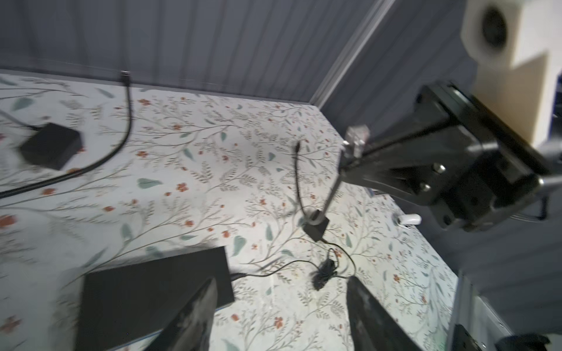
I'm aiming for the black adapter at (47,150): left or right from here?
Looks like left.

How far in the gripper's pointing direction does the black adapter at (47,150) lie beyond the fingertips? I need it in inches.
Approximately 6.5 in.

